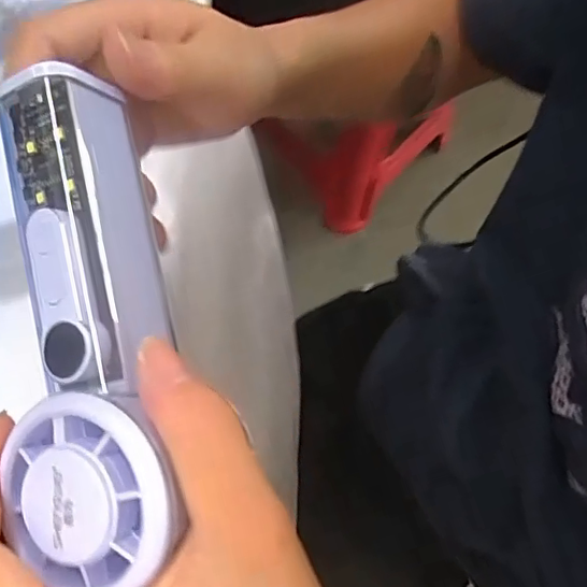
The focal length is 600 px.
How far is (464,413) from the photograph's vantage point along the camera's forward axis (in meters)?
0.423

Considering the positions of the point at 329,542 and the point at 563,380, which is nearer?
the point at 563,380

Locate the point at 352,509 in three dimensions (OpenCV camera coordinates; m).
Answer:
(0.043, 0.160, 0.439)

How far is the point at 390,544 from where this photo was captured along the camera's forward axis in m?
0.433

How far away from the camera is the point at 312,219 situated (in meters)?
1.199

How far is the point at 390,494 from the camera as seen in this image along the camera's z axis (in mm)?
438

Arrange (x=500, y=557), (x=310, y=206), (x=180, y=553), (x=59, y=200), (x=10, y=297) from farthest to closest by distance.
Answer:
(x=310, y=206), (x=500, y=557), (x=10, y=297), (x=59, y=200), (x=180, y=553)

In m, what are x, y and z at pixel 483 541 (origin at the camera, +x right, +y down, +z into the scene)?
(0.129, 0.169, 0.408)

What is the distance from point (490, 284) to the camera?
1.416ft

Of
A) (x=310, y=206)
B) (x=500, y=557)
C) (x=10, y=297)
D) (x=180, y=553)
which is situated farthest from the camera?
(x=310, y=206)

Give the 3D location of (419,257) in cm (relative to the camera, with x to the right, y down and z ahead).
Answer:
(11.1, -3.1, 53.9)

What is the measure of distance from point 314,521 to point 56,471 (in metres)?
0.321

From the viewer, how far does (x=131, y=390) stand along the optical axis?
0.169 m

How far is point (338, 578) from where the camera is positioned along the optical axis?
1.456 ft

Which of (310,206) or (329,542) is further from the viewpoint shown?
(310,206)

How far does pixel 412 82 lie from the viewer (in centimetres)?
39.1

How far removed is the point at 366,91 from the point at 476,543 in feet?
1.008

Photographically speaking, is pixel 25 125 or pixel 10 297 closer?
pixel 25 125

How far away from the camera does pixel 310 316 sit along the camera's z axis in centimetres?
53.5

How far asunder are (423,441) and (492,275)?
12.8 cm

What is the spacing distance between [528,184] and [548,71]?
7.2cm

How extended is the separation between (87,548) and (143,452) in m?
0.029
